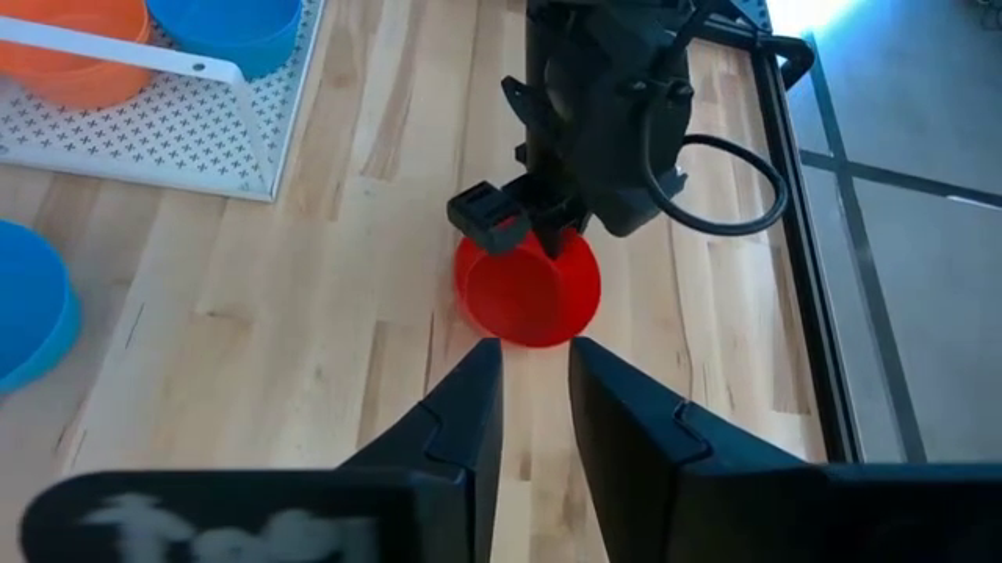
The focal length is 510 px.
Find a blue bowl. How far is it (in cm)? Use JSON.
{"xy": [39, 305], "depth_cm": 33.9}
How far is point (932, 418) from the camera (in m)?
1.599
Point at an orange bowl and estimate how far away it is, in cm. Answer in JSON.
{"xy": [82, 83], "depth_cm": 36.9}
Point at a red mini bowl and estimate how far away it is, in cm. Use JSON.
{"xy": [526, 294], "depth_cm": 43.4}
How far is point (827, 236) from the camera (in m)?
1.799
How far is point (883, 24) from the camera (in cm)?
242.3
